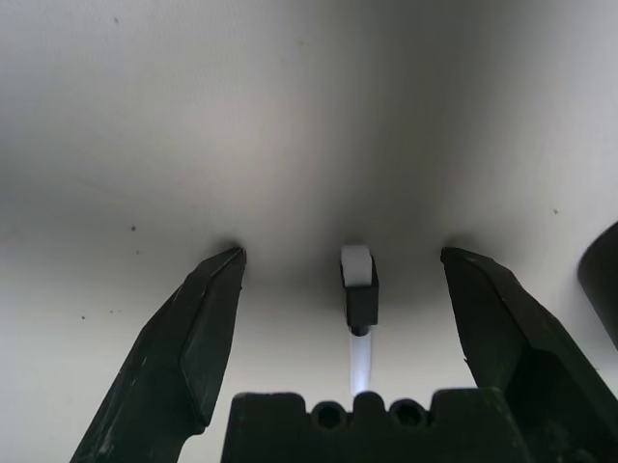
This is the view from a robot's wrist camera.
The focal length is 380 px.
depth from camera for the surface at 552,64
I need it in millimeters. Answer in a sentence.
The surface at 552,64 is at a depth of 81 mm.
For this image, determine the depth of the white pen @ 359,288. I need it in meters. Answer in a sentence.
Along the camera's viewing axis, the white pen @ 359,288 is 0.116 m out.
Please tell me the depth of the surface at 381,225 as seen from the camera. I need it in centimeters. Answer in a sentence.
The distance from the camera to the surface at 381,225 is 11.3 cm.
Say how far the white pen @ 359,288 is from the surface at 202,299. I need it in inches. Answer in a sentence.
distance from the white pen @ 359,288 to the surface at 202,299 is roughly 1.9 in
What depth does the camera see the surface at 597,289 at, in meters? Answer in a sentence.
In camera coordinates, the surface at 597,289 has a depth of 0.121 m.
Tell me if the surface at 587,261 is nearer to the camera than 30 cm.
yes
